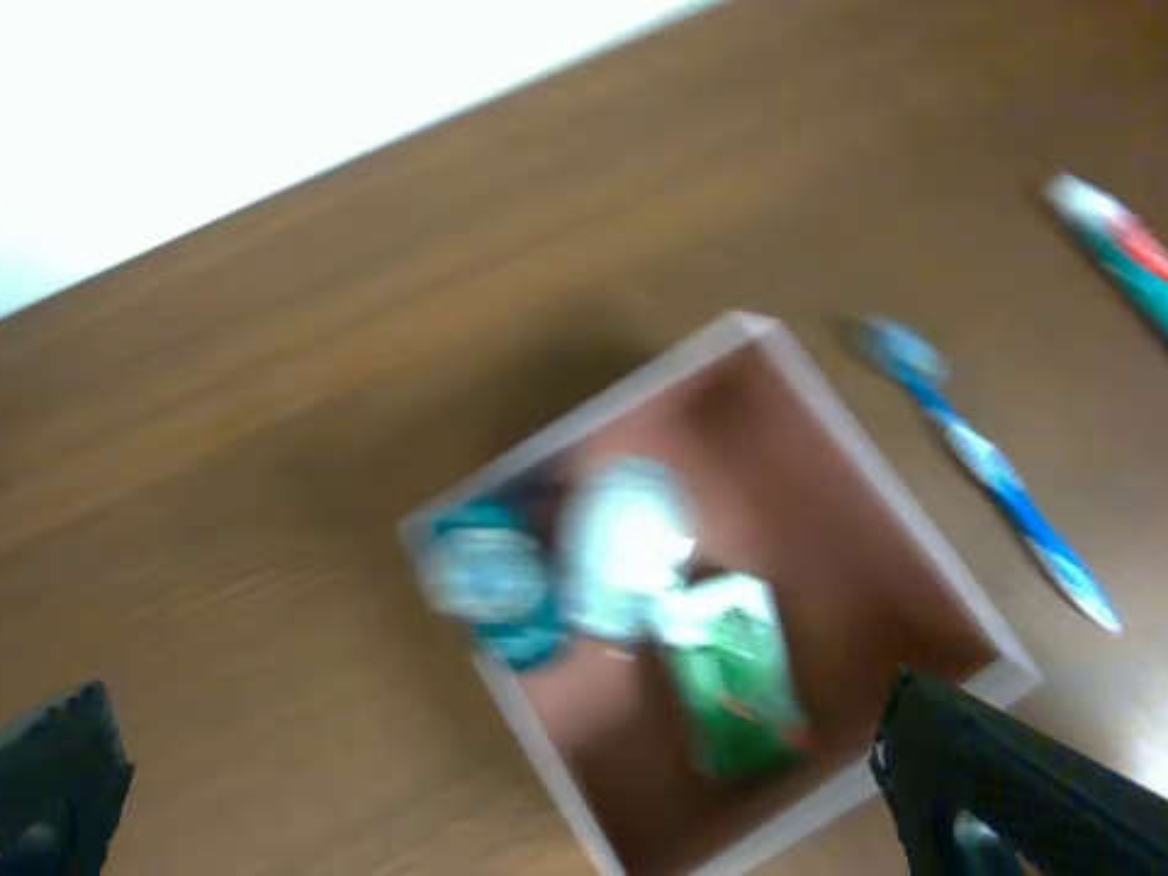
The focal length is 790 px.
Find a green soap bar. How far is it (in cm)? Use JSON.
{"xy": [716, 619], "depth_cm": 40.2}
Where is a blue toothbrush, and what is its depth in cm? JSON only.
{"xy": [906, 356], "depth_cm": 44.3}
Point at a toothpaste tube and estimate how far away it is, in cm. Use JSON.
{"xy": [1132, 256], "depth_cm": 44.2}
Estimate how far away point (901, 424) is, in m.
0.447
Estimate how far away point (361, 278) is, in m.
0.500
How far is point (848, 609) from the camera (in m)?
0.422
